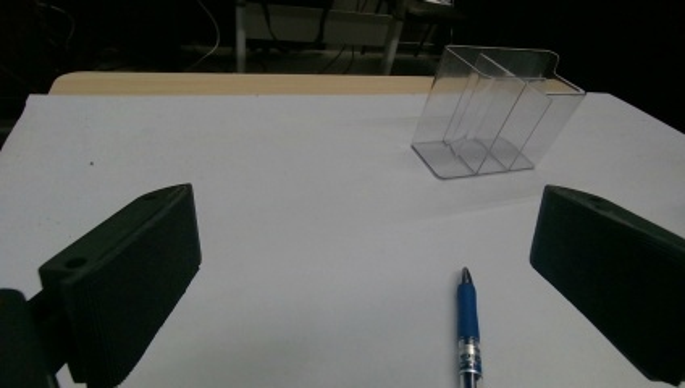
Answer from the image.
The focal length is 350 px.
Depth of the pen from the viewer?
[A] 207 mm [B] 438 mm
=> [A]
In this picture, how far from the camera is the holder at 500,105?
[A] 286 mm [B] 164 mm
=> [A]
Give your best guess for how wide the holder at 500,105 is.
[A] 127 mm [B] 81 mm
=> [A]
